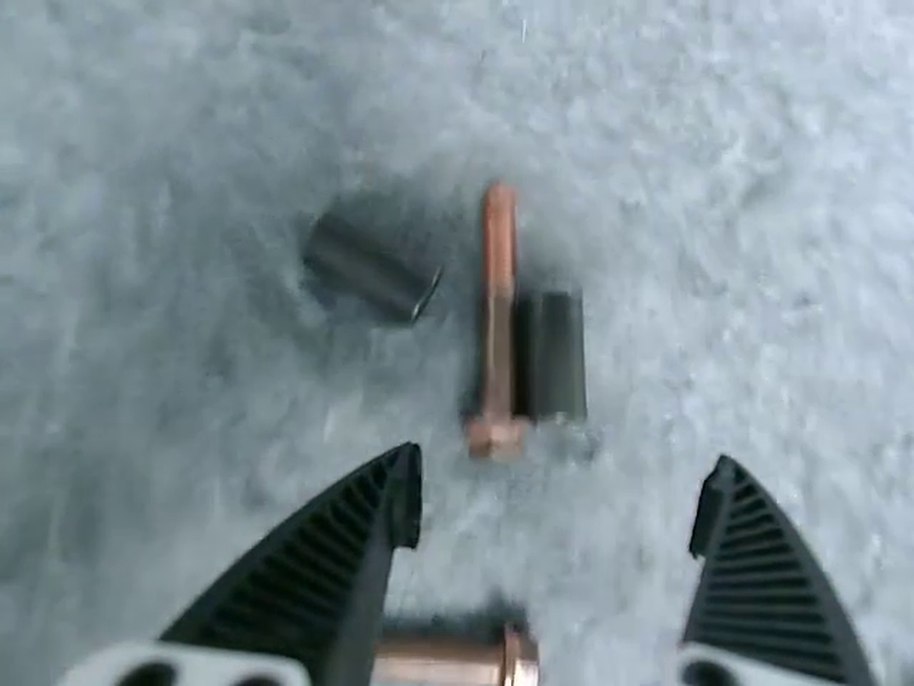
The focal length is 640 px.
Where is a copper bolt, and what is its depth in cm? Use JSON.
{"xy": [493, 432], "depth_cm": 16.8}
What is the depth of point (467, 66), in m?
0.196
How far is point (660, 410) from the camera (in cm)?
18.6
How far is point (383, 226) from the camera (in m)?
0.184
